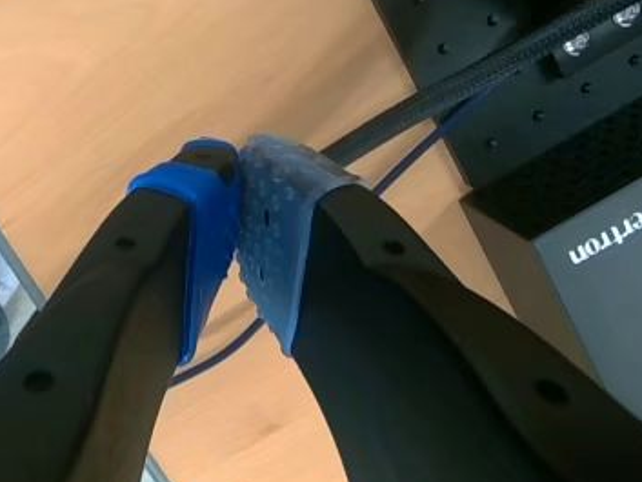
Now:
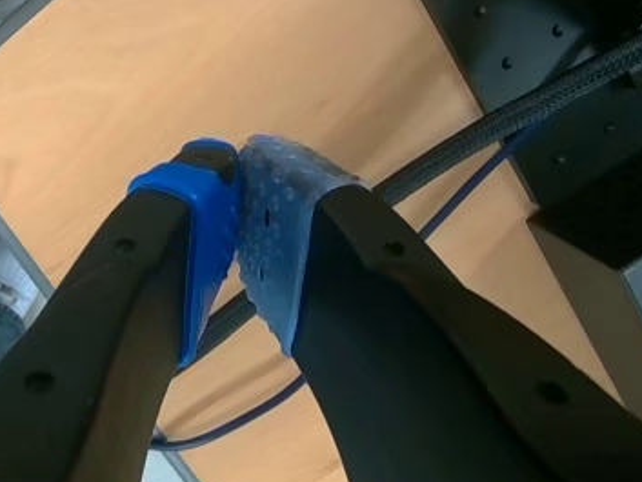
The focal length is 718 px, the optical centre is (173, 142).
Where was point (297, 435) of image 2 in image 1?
[237, 397]
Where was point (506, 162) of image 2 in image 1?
[441, 142]
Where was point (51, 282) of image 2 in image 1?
[7, 236]
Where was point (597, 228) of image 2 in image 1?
[519, 205]
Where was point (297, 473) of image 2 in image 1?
[234, 434]
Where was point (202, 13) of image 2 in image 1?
out of view
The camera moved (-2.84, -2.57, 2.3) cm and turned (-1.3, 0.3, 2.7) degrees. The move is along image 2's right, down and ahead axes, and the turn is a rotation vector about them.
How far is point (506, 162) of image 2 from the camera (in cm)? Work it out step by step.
Same point in image 1: (441, 142)
Lens distortion: small
With the camera's turn undone = (441, 142) rotated by (1.3, -0.3, -2.7) degrees = (436, 113)
Disparity in x = 436 - 506 = -70 px
Pixels from centre = 436 - 173 = 263 px
Depth = (focal length · move right - pixels from centre · move ahead) / disparity = (718 · (-2.84) - 263 · 2.3) / (-70) = (-2039.12 - 604.9) / (-70) = -2644.02 / (-70) = 37.8 cm
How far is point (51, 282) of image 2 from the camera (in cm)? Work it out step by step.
Same point in image 1: (7, 236)
Lens distortion: small
With the camera's turn undone = (7, 236) rotated by (1.3, -0.3, -2.7) degrees = (8, 227)
Disparity in y = 227 - 282 = -55 px
Pixels from centre = 227 - 142 = 85 px
Depth = (focal length · move down - pixels from centre · move ahead) / disparity = (718 · (-2.57) - 85 · 2.3) / (-55) = (-1845.26 - 195.5) / (-55) = -2040.76 / (-55) = 37.1 cm
